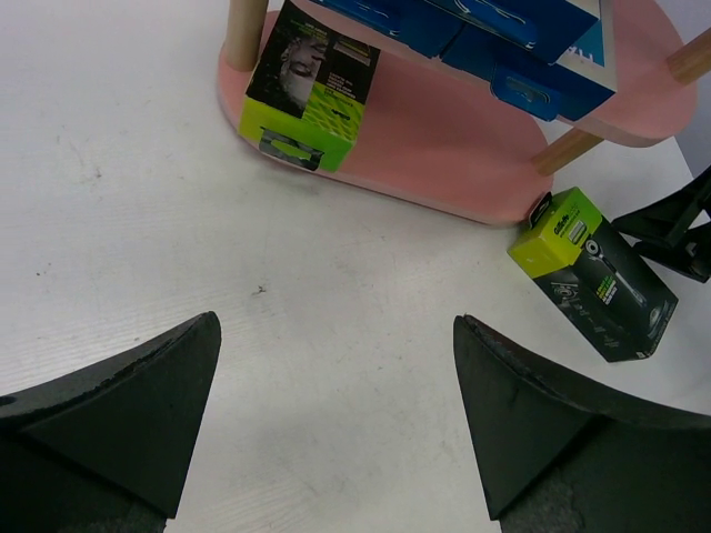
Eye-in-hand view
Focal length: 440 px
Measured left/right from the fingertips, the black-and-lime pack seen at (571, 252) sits 233 mm right.
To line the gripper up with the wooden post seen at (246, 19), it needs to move 86 mm left.
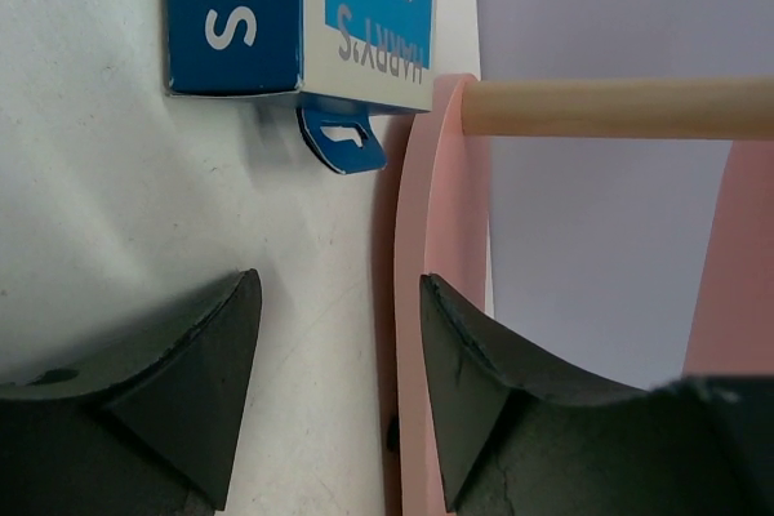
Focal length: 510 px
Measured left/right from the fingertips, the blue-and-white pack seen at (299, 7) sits 7 mm left.
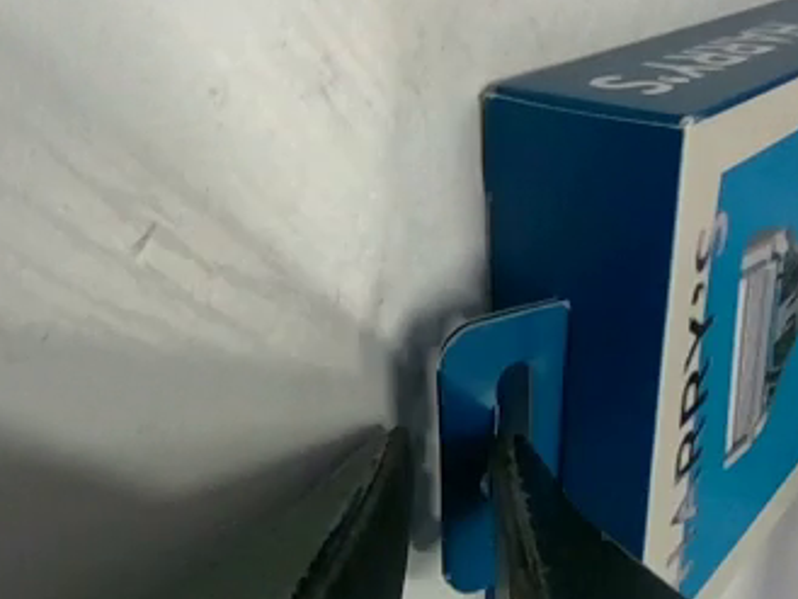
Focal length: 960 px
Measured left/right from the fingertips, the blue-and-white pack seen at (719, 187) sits 40 mm right.
